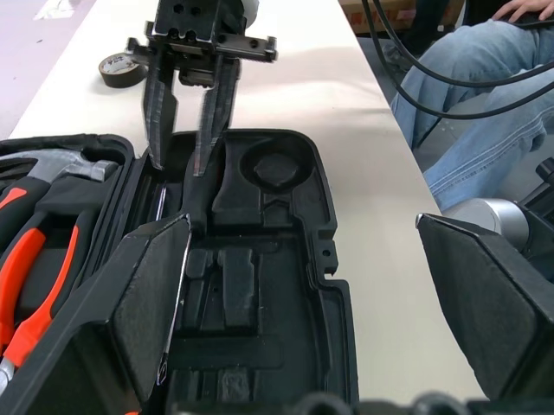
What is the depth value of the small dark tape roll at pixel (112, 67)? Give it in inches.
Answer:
In this image, the depth of the small dark tape roll at pixel (112, 67) is roughly 15.6 inches.
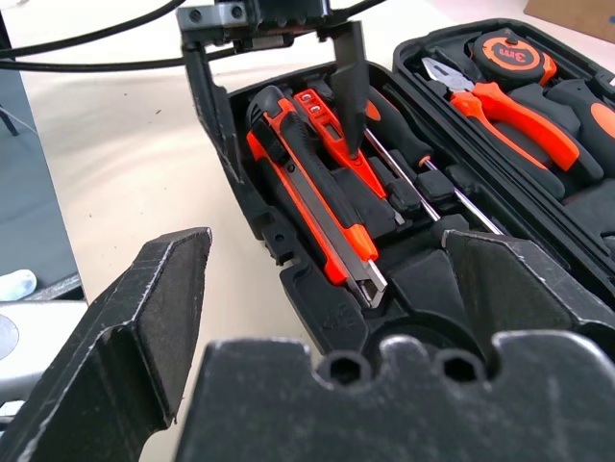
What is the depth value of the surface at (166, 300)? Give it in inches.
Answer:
In this image, the depth of the surface at (166, 300) is roughly 2.7 inches.
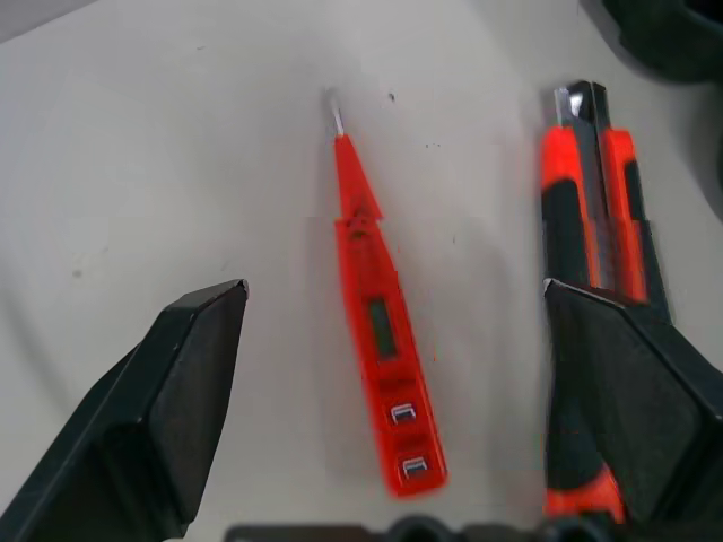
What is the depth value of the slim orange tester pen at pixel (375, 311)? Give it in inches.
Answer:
In this image, the depth of the slim orange tester pen at pixel (375, 311) is roughly 5.1 inches.
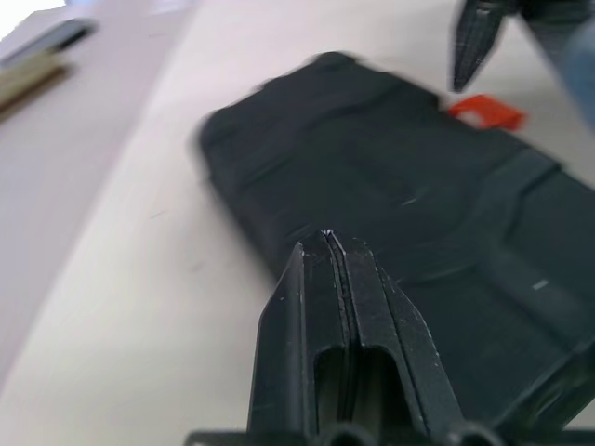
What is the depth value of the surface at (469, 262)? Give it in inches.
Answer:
In this image, the depth of the surface at (469, 262) is roughly 5.5 inches.
